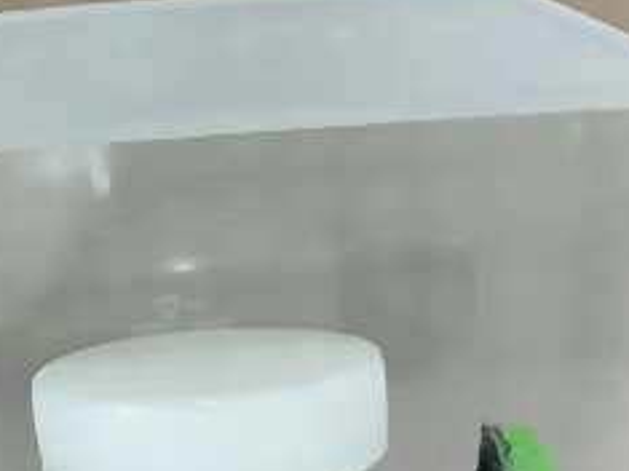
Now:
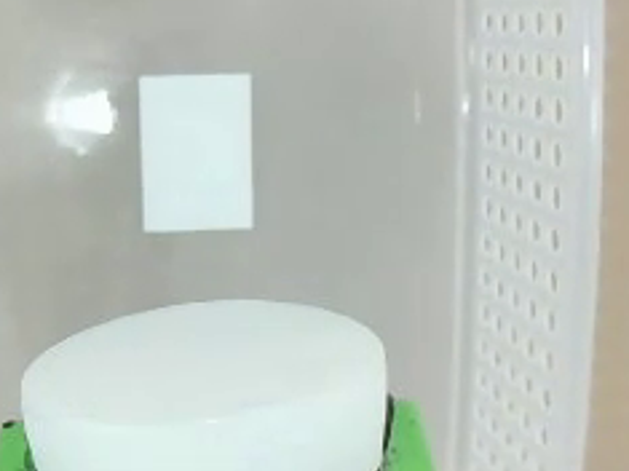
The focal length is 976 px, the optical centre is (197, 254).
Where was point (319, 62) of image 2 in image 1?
out of view
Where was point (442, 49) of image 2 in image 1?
out of view
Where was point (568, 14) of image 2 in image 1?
out of view
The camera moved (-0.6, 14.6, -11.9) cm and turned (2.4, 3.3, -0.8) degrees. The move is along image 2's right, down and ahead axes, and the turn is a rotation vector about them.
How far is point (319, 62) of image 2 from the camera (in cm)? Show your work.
Match in image 1: out of view, so can't triangulate
Estimated depth ~ 31.0 cm
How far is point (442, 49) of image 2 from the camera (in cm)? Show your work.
Match in image 1: out of view, so can't triangulate
Estimated depth ~ 31.2 cm
